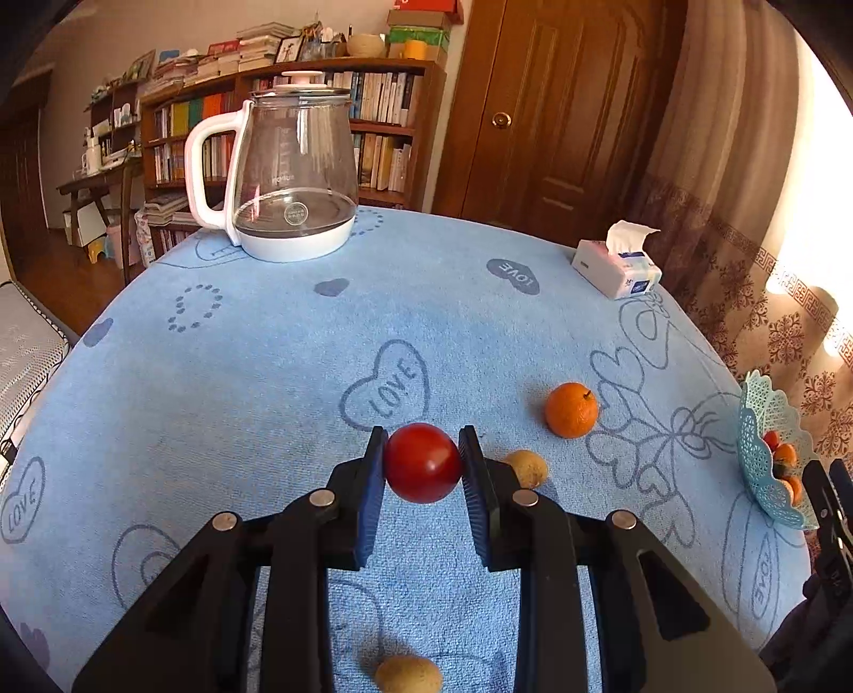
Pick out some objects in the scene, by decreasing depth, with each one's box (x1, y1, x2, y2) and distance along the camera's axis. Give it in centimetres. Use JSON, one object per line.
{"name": "book", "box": [359, 133, 377, 188], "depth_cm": 103.4}
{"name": "book", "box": [376, 136, 395, 190], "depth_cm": 103.3}
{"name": "wooden bookshelf", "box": [140, 57, 445, 211], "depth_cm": 97.2}
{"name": "white tissue box", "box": [572, 240, 662, 299], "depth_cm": 36.2}
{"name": "glass electric kettle", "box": [185, 71, 357, 262], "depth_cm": 28.3}
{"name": "small brown potato", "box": [504, 449, 549, 489], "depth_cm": 16.9}

